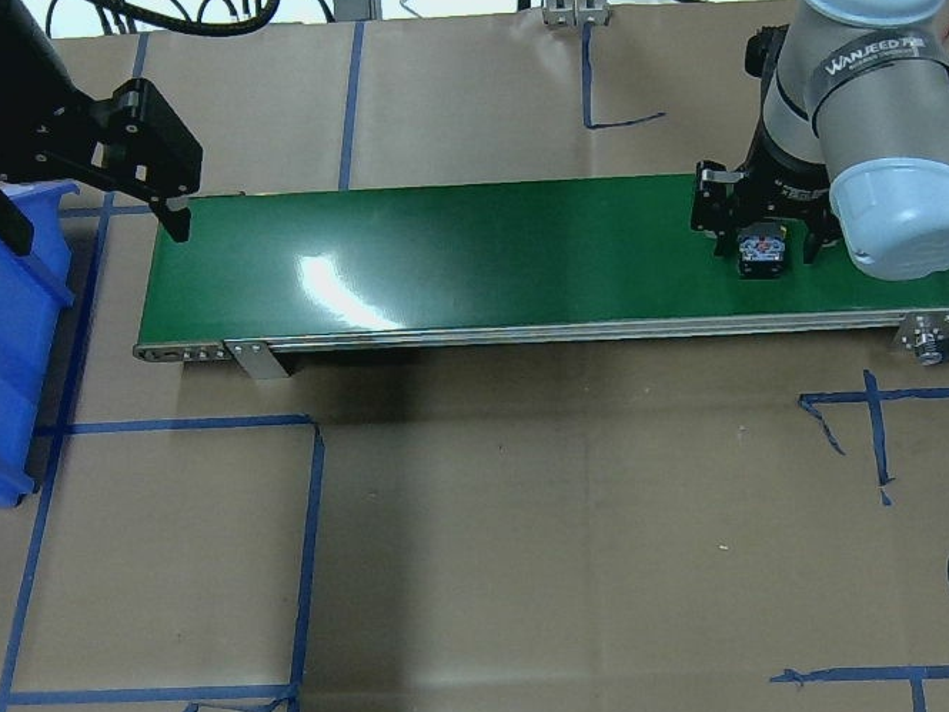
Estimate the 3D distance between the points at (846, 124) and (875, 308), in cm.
32.2
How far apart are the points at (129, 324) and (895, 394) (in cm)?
70.9
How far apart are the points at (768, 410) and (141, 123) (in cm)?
56.5
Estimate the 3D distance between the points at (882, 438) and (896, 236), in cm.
37.4
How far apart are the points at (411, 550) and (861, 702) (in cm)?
38.1
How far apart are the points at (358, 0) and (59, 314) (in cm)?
53.1
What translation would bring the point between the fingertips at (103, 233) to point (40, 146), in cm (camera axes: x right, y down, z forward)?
1.2, -2.5, -9.0
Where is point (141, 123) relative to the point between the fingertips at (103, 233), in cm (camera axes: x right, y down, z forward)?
6.3, -3.4, -9.6
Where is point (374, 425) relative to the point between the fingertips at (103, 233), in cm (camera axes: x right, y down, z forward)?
9.4, 11.2, 31.7
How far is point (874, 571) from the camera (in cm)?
81.0
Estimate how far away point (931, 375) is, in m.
0.876
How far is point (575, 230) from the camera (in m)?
0.881
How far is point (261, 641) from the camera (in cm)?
81.5
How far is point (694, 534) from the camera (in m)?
0.834
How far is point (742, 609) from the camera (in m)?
0.804
